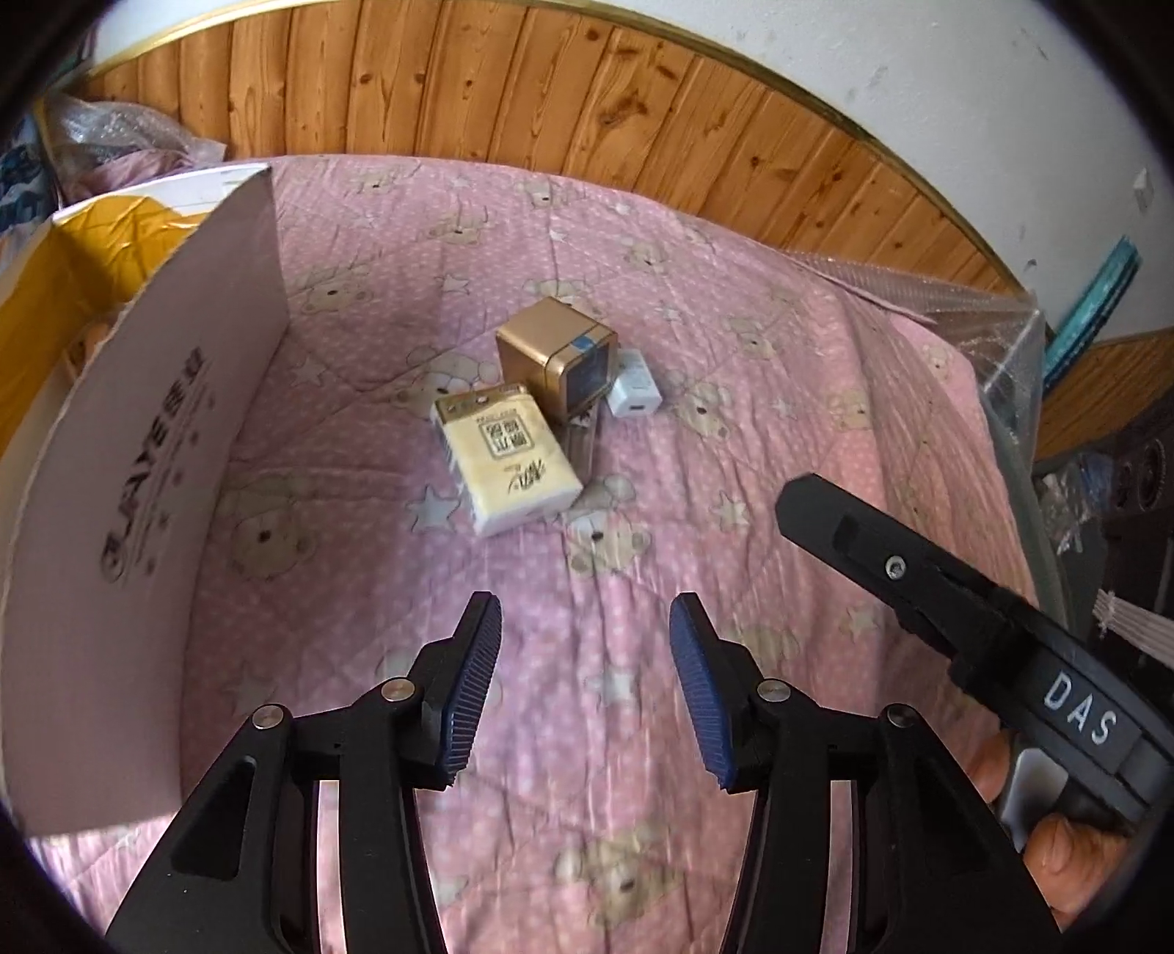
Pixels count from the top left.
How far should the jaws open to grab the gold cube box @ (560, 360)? 7.2 centimeters
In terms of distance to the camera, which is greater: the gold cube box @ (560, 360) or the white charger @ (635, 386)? The white charger
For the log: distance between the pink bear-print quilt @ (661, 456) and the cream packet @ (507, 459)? 10.6 centimeters
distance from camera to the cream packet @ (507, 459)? 21.6 centimeters
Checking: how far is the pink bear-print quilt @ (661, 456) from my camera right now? 27.8 centimeters
